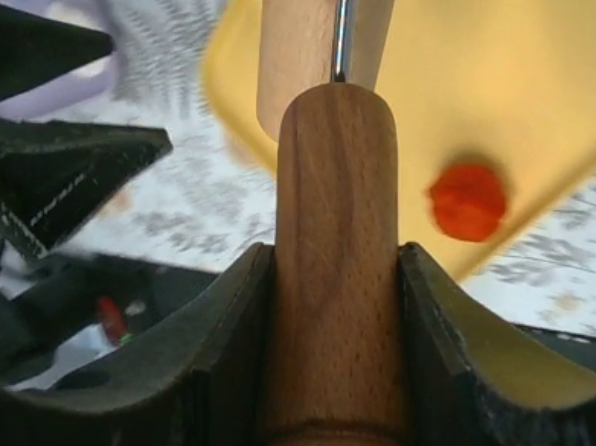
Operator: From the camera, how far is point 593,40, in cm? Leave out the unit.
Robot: 29.6
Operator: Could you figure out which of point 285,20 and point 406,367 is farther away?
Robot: point 285,20
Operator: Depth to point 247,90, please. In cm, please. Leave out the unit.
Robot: 44.0
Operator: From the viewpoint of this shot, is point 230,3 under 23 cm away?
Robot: No
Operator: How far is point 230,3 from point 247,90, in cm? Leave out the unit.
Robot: 5.8
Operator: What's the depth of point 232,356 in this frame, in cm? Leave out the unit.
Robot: 8.5
